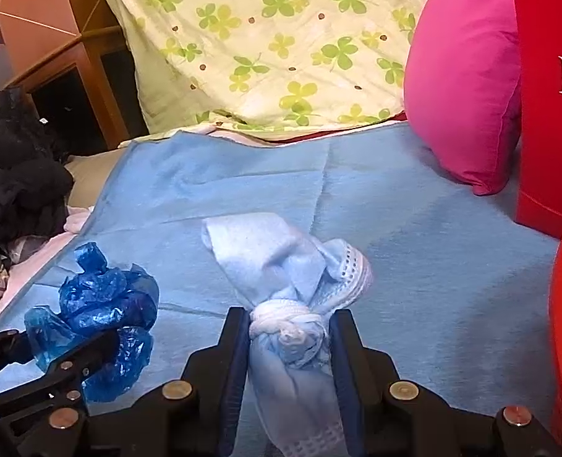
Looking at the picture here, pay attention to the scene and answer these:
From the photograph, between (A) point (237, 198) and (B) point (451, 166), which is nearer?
(B) point (451, 166)

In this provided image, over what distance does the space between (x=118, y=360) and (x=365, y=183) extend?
0.419m

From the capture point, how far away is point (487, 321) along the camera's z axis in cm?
27.5

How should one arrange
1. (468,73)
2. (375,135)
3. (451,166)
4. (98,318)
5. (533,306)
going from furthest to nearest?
(375,135), (451,166), (468,73), (533,306), (98,318)

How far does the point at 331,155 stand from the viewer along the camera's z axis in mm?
675

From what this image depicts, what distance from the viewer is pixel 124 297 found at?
218mm

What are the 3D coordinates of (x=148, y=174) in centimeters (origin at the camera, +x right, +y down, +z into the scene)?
(-28.8, -11.6, 78.2)

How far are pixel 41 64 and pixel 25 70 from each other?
0.098 meters

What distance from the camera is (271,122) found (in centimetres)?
92.1

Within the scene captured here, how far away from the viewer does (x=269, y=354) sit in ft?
0.373

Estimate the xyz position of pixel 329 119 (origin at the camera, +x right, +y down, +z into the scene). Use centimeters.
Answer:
(11.6, -26.0, 88.1)

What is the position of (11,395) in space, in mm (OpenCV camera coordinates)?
(-127, 80, 133)

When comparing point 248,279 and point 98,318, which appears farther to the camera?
point 98,318

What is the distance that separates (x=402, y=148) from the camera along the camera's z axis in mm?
632

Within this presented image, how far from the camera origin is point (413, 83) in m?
0.561

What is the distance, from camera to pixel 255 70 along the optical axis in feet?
3.127

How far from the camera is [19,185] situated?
649 mm

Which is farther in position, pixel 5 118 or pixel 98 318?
pixel 5 118

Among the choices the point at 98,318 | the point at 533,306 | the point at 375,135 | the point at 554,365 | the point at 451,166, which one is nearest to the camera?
the point at 554,365

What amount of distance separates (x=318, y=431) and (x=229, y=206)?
20.56 inches

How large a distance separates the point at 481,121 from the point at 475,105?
0.83 inches

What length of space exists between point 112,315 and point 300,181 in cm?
43.7

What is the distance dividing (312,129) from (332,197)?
1.235 feet
